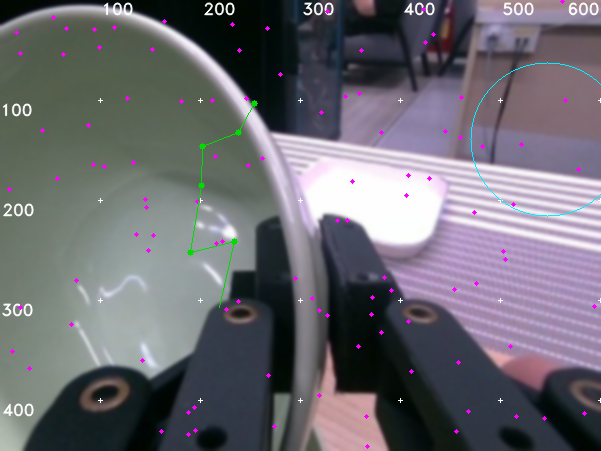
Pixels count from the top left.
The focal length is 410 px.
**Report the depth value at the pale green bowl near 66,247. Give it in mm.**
166 mm

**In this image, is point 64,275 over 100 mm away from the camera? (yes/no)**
yes

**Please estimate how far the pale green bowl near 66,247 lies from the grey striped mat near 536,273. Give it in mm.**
336 mm

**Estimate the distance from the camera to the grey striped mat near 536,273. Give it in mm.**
338 mm

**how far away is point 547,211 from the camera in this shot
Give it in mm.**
419 mm

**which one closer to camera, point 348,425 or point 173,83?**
point 173,83

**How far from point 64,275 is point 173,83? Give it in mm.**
102 mm

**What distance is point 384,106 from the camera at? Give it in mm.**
2756 mm

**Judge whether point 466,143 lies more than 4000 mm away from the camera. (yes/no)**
no

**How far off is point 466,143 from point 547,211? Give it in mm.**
1300 mm

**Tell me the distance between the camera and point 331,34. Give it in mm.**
1865 mm

